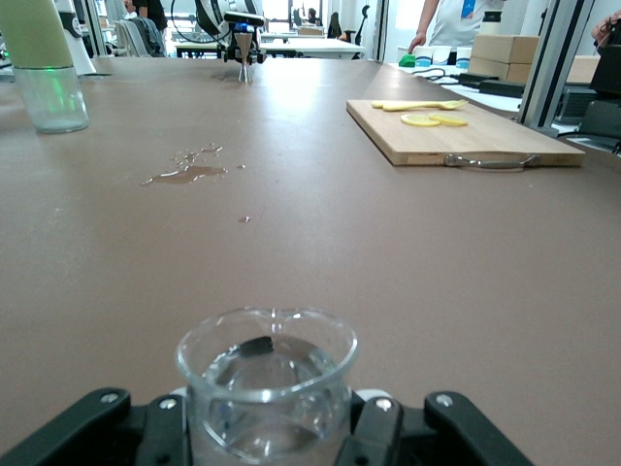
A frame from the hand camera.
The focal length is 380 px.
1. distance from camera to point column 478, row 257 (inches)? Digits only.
10.5
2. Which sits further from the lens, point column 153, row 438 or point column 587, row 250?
point column 587, row 250
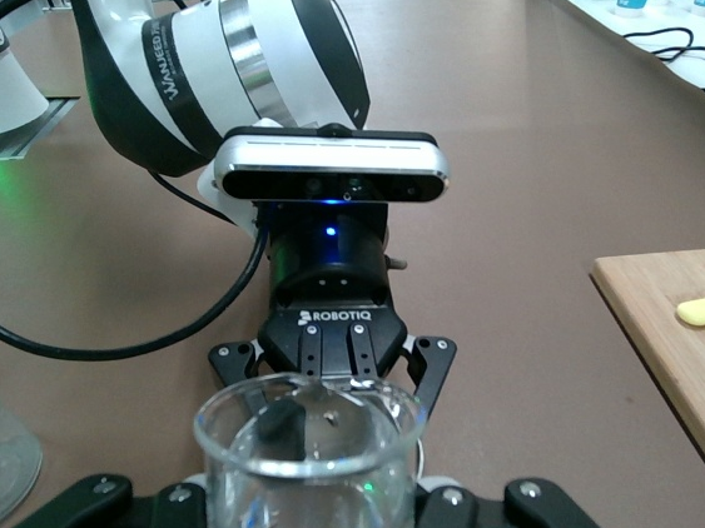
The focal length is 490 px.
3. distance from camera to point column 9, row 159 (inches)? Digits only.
24.3
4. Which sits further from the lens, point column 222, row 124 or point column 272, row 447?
point column 222, row 124
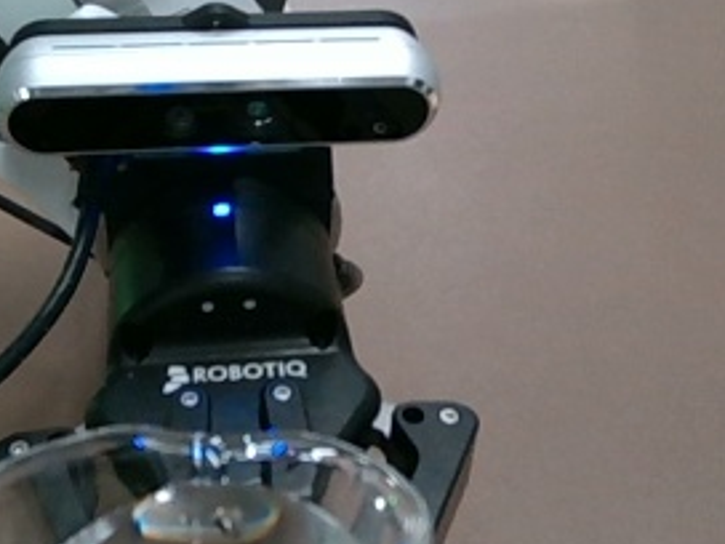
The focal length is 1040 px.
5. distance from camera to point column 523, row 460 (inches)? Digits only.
15.0
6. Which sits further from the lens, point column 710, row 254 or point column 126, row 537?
point column 710, row 254
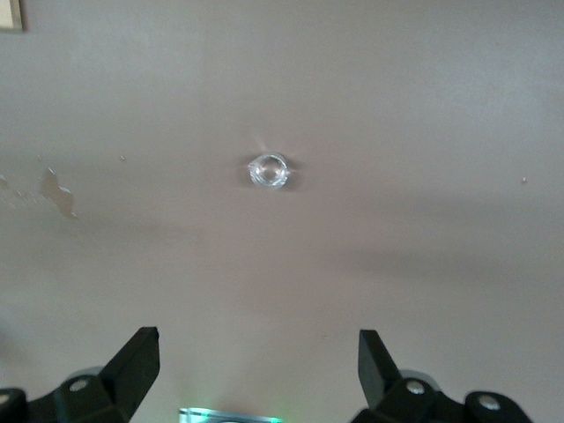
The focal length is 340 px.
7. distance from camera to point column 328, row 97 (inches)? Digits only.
18.7
